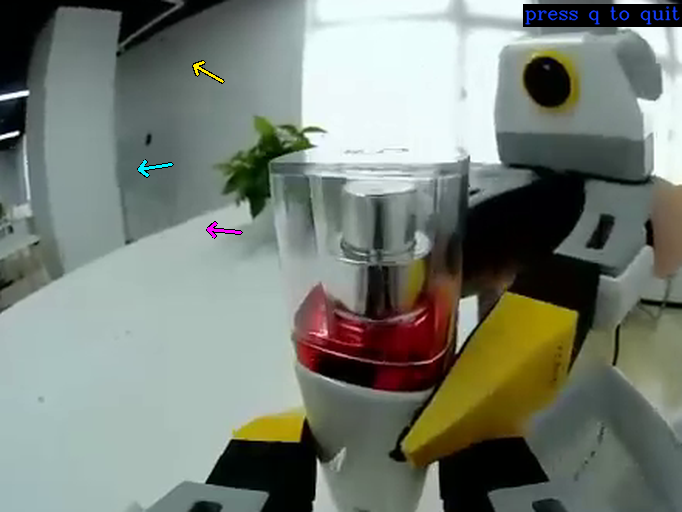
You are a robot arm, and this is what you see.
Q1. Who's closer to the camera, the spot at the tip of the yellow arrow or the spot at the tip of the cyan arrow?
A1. the spot at the tip of the yellow arrow

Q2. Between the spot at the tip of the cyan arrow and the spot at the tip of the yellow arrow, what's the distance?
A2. about 1.1 m

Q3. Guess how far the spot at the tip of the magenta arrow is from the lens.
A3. about 1.2 m

